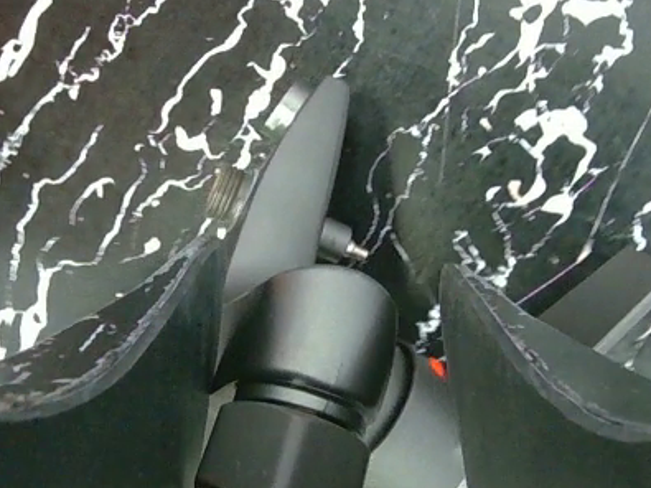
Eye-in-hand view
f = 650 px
real distance the point at (475, 134) to the point at (159, 393) - 17.8 centimetres
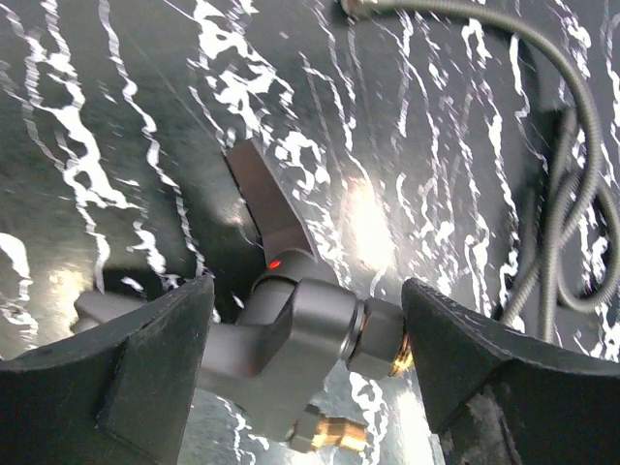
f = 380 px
real distance the point at (235, 221) to the point at (49, 85) - 13.0 centimetres
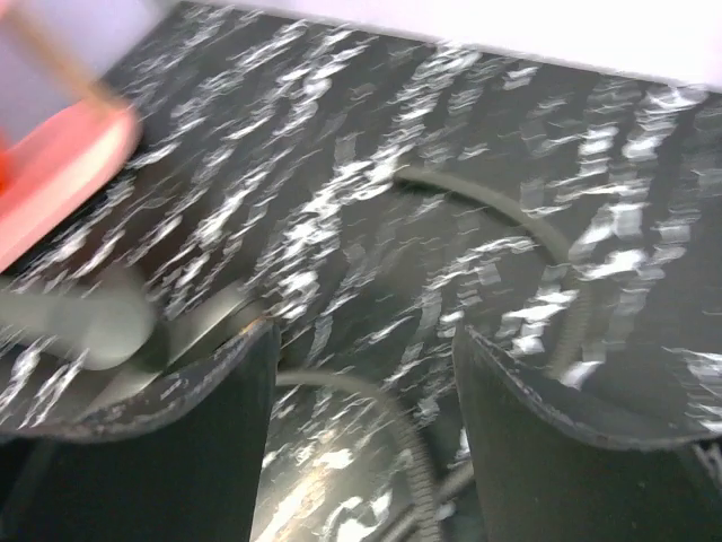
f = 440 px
real distance the point at (179, 315) to the point at (440, 329) - 24.2 centimetres
